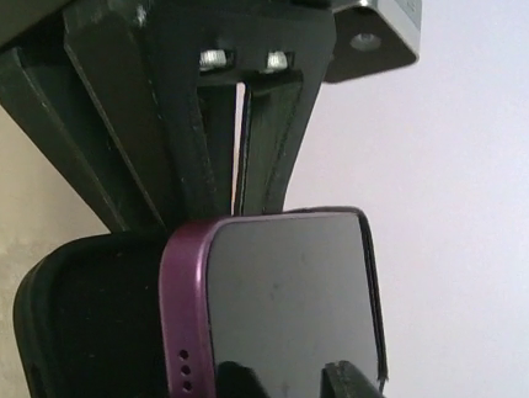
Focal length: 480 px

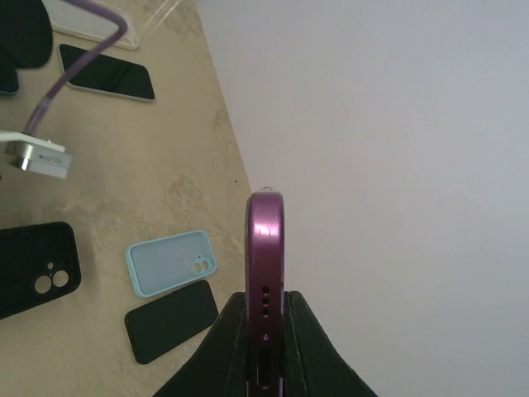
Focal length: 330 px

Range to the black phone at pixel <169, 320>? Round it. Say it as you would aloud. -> forty-six centimetres
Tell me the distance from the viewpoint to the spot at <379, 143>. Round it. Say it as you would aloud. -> fifty-four centimetres
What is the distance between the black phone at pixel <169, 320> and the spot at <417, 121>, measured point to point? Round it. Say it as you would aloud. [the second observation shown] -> forty-eight centimetres
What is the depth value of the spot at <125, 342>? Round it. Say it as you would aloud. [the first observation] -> nine centimetres
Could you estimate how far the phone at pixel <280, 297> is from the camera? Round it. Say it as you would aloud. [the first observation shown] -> ten centimetres
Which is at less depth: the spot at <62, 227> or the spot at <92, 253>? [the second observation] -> the spot at <62, 227>
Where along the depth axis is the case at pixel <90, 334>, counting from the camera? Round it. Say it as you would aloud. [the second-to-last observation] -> nine centimetres
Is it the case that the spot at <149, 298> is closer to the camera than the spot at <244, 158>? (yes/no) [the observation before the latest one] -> yes
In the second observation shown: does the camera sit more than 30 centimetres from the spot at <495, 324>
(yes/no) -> yes
